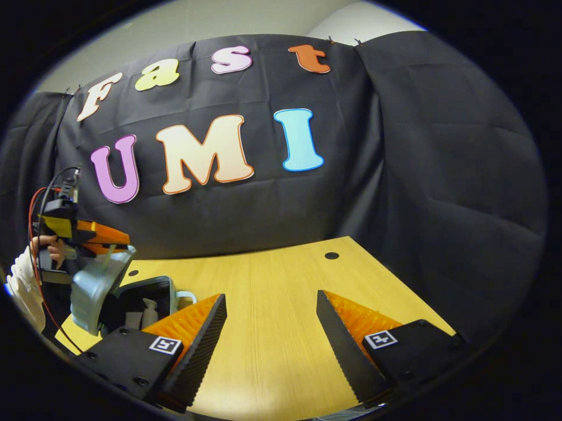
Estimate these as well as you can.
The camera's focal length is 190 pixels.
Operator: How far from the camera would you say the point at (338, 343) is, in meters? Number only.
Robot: 0.080
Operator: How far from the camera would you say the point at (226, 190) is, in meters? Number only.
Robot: 0.666
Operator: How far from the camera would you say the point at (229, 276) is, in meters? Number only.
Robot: 0.583
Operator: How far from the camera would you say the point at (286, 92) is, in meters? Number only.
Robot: 0.664
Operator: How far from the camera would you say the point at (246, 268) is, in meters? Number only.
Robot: 0.632
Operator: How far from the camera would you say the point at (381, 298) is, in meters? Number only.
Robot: 0.394
